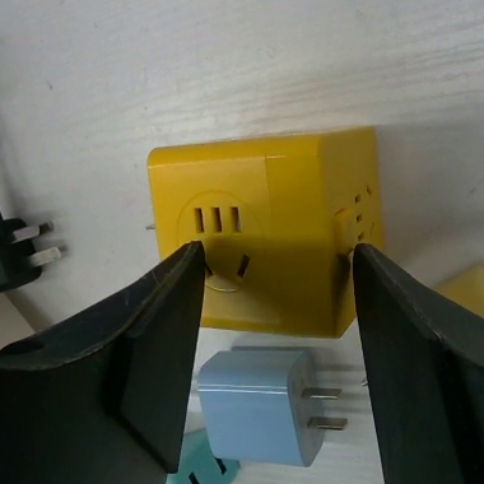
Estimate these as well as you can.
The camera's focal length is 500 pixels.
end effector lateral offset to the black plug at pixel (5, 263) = Left by 13.4 centimetres
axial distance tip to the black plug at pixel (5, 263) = 4.8 centimetres
